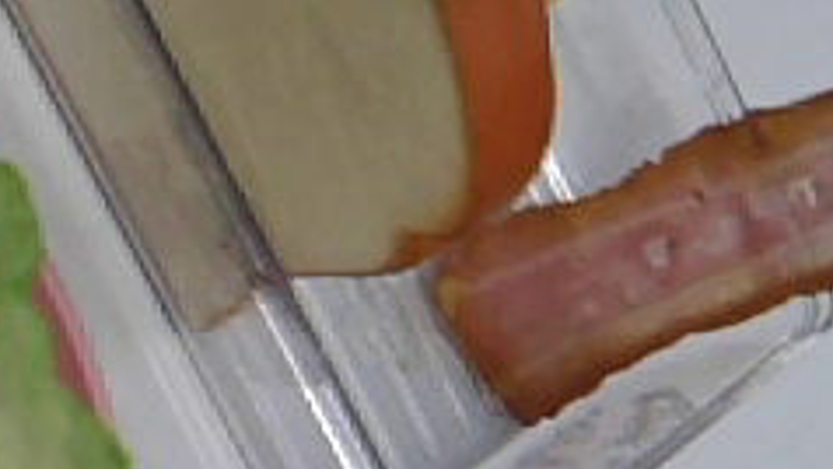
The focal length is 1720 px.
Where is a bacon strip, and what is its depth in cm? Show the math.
Location: (827, 187)
Endpoints: (672, 152), (741, 317)
Apparent span = √((741 - 672)² + (317 - 152)²) = 179 px
Actual span ≈ 4.2 cm
Depth = focal length · actual span / apparent span = 1720 · 4.2 / 179 = 40.4 cm
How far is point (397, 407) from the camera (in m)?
0.393
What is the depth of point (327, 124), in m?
0.285
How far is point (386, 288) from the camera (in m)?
0.394
